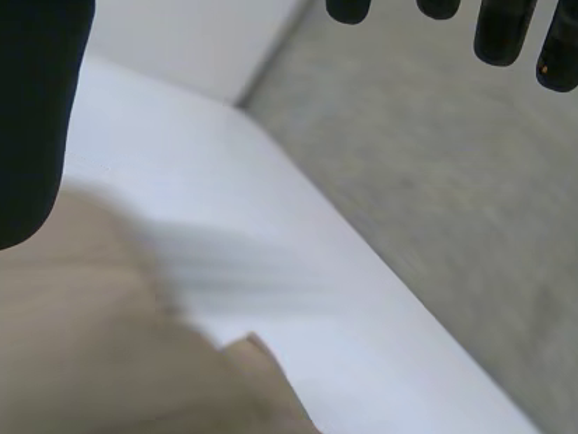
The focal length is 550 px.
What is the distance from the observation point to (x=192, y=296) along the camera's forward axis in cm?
41.9

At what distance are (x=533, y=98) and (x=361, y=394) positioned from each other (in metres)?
0.418

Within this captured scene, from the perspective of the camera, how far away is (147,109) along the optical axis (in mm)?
705

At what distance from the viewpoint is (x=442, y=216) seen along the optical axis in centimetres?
69.8

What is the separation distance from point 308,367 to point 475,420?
19.4cm

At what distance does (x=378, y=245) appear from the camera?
75.5cm

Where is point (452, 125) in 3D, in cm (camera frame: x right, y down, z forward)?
(21.3, -11.9, 70.3)

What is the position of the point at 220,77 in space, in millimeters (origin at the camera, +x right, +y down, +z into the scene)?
(-112, -230, 920)

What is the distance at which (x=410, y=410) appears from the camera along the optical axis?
1.488ft

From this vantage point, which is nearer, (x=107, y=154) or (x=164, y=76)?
(x=107, y=154)

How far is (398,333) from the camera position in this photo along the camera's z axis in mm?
571

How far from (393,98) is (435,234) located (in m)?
0.204

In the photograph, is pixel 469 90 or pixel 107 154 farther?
pixel 469 90

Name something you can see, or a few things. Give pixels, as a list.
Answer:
- shorts (56, 415)

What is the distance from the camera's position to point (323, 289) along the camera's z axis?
559 mm

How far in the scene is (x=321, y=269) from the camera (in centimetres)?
59.5

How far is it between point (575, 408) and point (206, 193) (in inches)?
17.99

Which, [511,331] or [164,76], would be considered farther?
[164,76]
